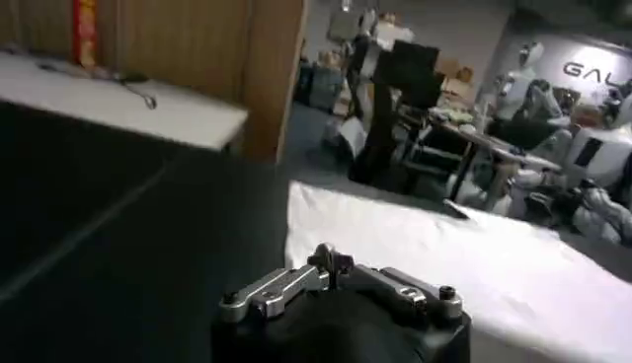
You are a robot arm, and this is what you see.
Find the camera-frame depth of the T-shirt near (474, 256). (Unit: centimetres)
51 centimetres.
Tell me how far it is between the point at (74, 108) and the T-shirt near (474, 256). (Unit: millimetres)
roughly 871 millimetres
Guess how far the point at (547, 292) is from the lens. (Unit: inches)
It's roughly 18 inches from the lens.
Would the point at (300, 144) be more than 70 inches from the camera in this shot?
Yes.
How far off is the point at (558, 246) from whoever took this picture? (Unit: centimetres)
Its depth is about 63 centimetres.
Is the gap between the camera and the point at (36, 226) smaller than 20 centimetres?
No.
